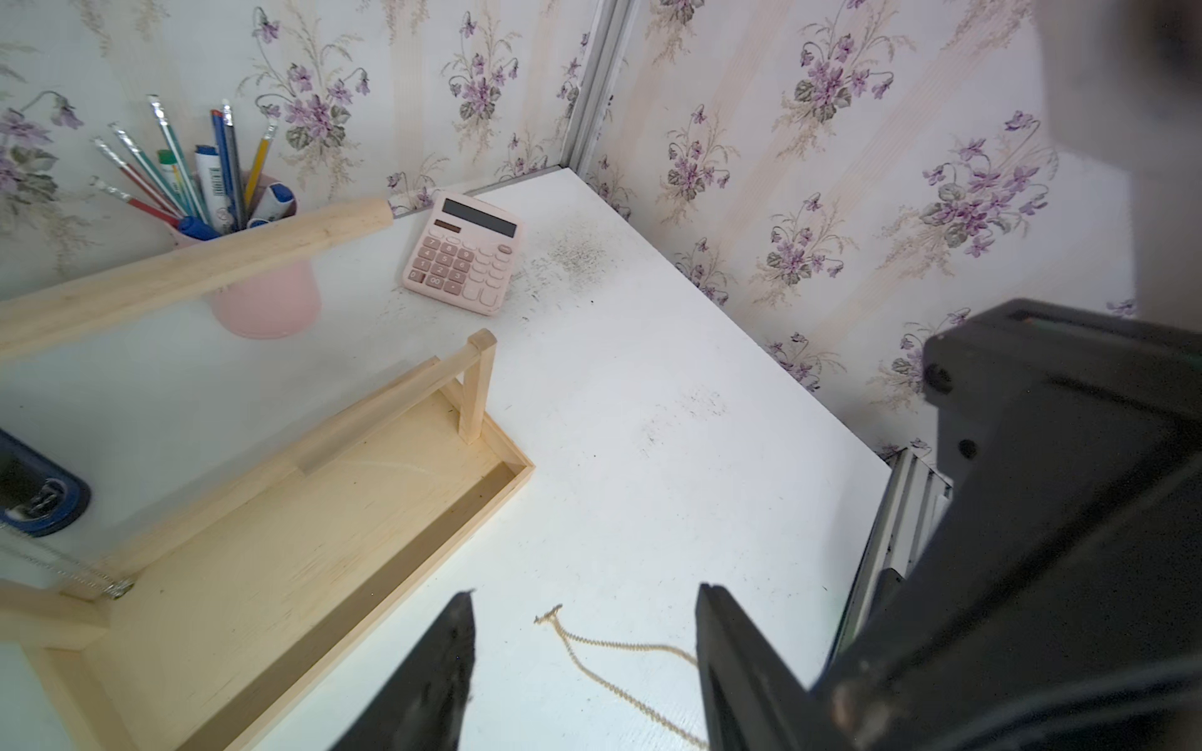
Planning a pinch grasp on the pink calculator: how wide is it (centimetres)?
Somewhere near 12.0 centimetres.
For this image, determine the depth of the pink calculator. (in centimetres)
53.1 centimetres.
